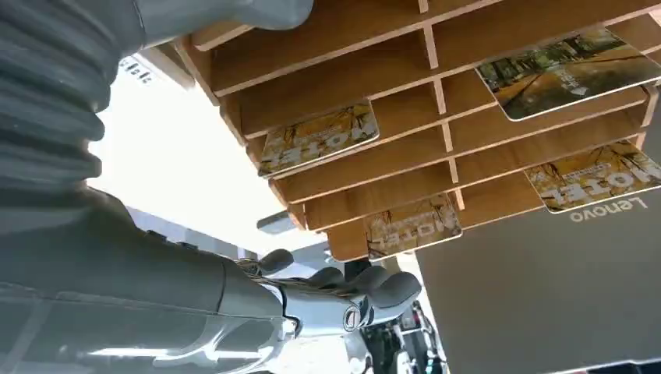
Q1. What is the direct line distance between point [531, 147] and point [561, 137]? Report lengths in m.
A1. I'd say 0.017 m.

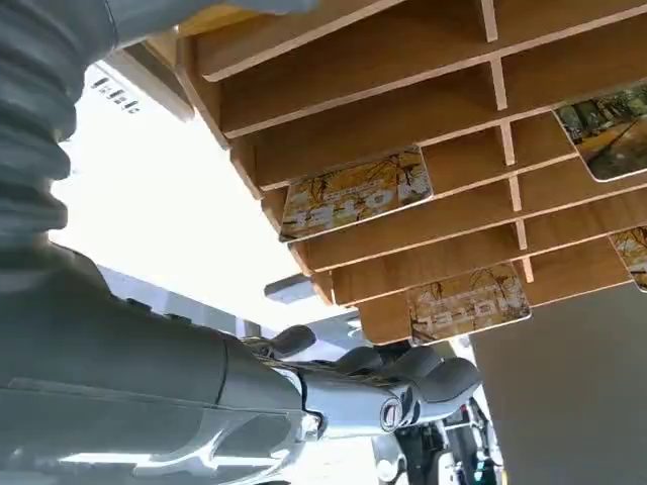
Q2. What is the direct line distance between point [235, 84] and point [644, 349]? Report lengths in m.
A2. I'd say 0.321 m.

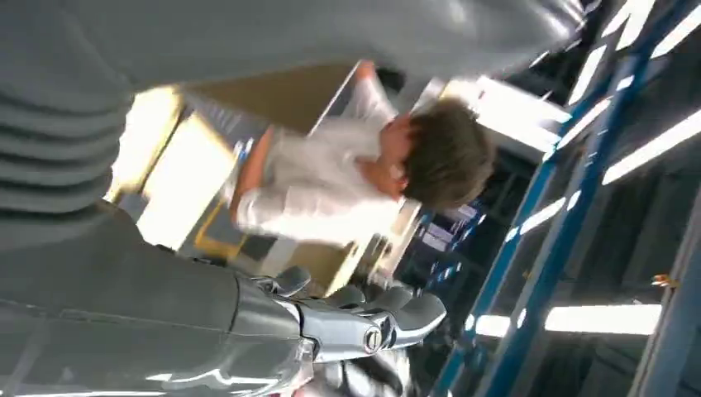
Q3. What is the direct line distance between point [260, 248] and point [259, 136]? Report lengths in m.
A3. I'd say 2.067 m.

